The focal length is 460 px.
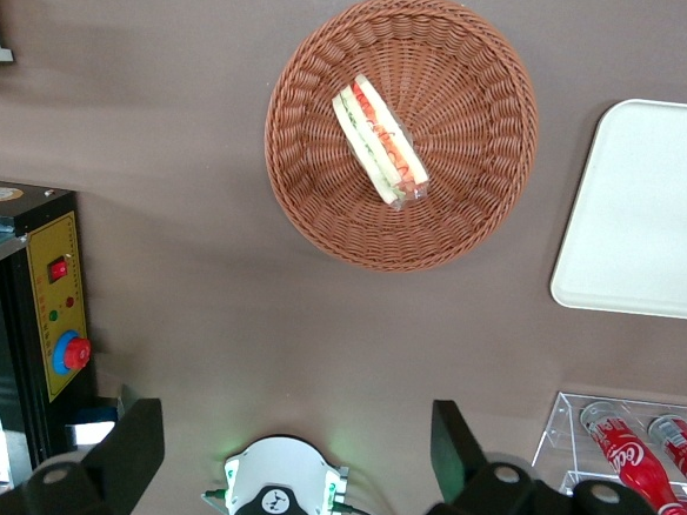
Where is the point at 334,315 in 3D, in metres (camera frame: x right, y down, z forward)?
(-0.012, 0.081, 0.638)

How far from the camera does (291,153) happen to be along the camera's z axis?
52.2 cm

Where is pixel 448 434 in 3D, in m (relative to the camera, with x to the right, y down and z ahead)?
(0.029, 0.048, 0.124)

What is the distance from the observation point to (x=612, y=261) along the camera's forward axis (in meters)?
0.596

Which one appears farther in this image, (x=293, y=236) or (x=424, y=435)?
(x=424, y=435)

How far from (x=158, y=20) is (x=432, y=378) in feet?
1.908

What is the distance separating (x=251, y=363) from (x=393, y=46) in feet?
1.533

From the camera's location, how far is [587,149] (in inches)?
21.43

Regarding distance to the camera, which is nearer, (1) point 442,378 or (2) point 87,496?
(2) point 87,496

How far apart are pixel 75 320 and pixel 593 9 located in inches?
28.58

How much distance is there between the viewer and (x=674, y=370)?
25.89 inches

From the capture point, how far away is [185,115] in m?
0.540

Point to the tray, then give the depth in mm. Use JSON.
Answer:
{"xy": [644, 225], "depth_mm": 576}

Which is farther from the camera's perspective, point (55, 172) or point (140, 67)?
point (55, 172)

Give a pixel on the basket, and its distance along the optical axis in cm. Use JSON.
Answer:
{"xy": [473, 195], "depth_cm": 55.0}

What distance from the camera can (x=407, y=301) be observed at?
0.627m

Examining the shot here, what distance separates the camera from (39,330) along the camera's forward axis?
1.734 ft

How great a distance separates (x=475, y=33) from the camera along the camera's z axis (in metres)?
0.446

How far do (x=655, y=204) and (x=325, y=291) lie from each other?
428 millimetres

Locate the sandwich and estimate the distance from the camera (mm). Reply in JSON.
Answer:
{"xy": [380, 139], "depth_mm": 456}
